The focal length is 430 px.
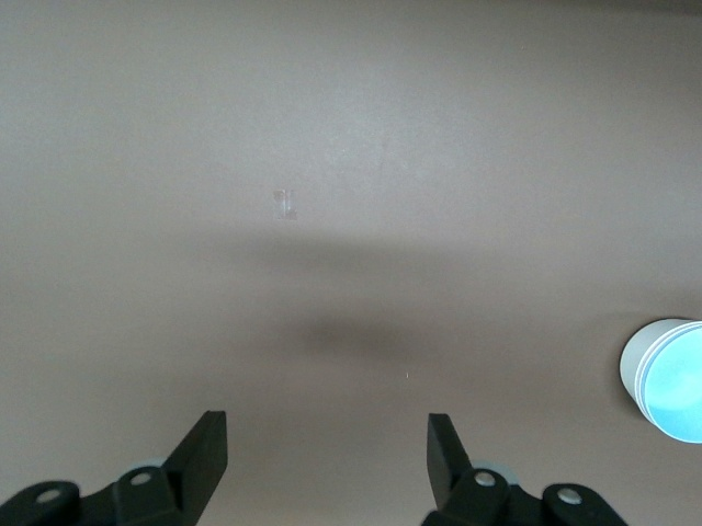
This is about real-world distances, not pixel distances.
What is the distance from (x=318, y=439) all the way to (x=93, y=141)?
0.389 metres

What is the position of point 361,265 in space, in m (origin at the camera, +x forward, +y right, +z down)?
(0.438, 0.007, -0.002)

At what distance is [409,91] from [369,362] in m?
0.278

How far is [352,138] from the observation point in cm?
41.4

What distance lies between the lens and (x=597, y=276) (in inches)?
17.30

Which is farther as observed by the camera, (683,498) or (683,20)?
(683,498)

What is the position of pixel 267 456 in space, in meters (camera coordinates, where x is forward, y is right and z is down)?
(0.480, -0.099, 0.214)

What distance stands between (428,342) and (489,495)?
13.98 inches

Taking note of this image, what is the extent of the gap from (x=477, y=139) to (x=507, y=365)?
23.9 cm

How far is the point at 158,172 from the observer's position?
42.1 centimetres

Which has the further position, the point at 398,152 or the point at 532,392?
the point at 532,392

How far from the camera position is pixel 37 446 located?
0.479 meters

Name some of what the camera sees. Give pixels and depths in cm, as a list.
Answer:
- bowl (667, 380): 43.0 cm

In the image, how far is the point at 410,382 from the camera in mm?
462

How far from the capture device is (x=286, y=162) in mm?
419

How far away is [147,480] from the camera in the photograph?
4.22 inches

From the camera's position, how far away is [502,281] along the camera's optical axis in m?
0.441
